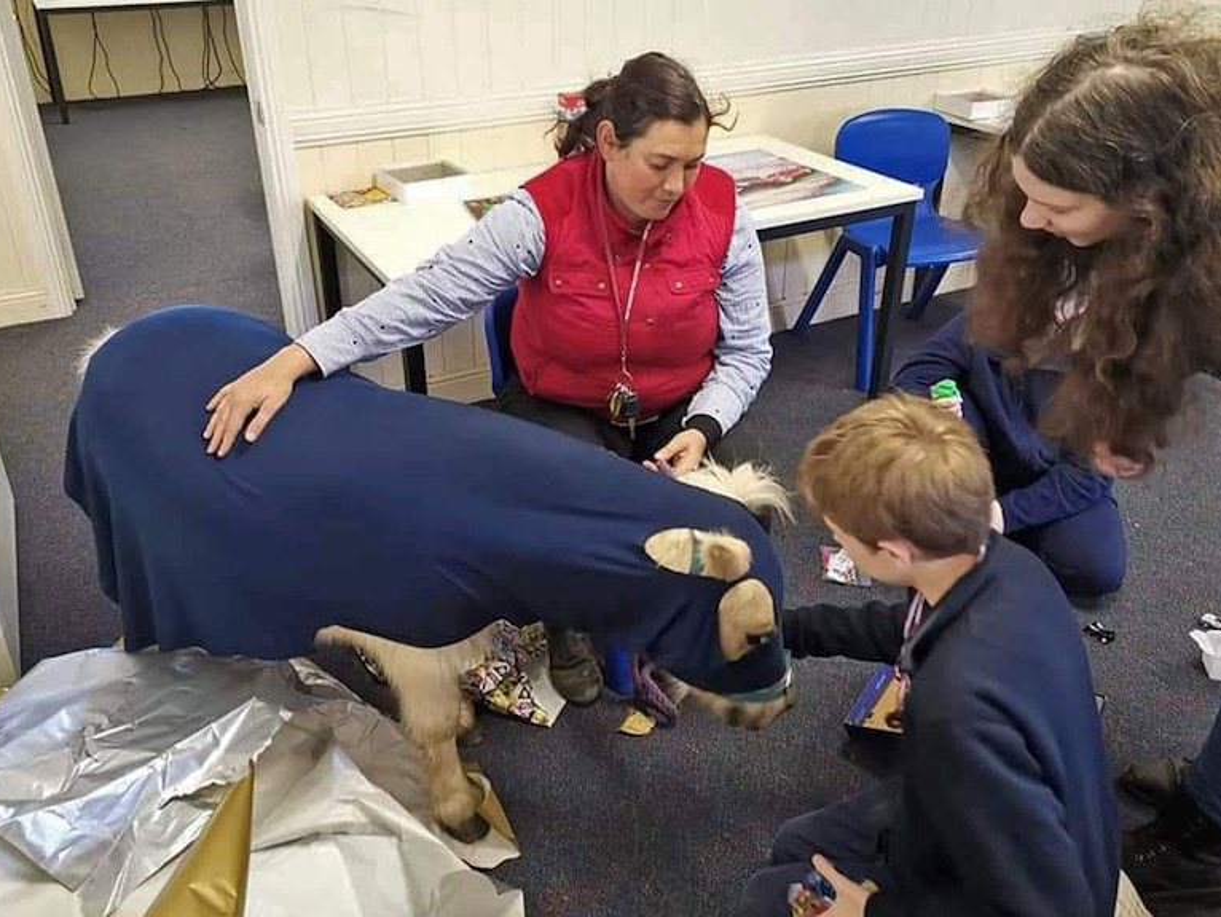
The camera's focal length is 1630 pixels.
The striped blue shirt seen at (523, 257) is at a depth of 2.44 meters.
The additional distance from the camera to the white table seen at (447, 222), beyond the blue horse blanket seen at (376, 517), is 0.99 meters.
The depth of the woman in red vest seen at (582, 297) is 2.48 meters.
